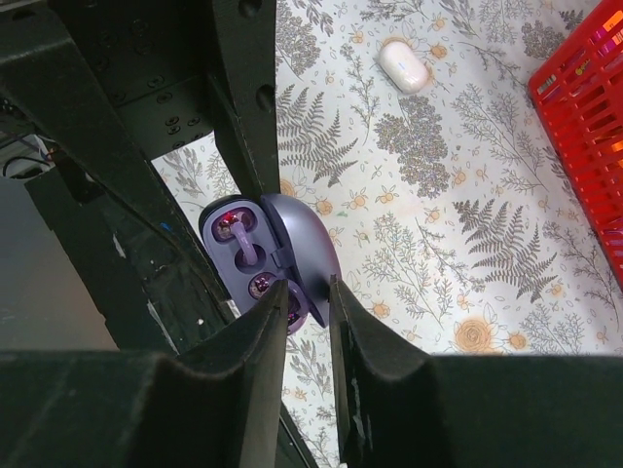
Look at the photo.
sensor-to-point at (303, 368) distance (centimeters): 44
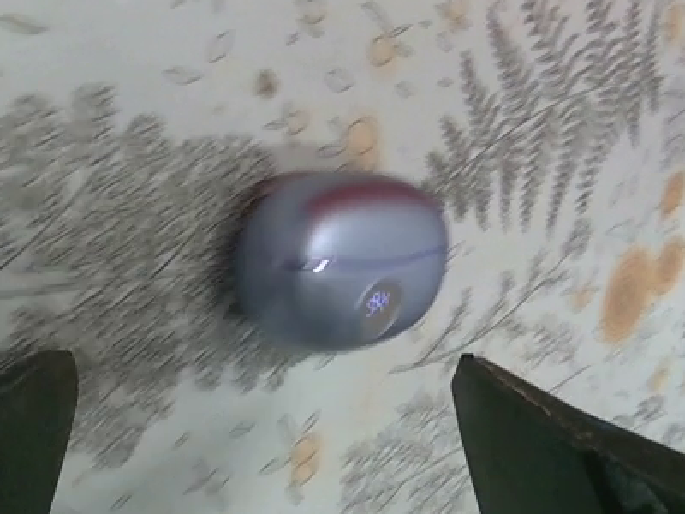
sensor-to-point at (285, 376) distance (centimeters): 19
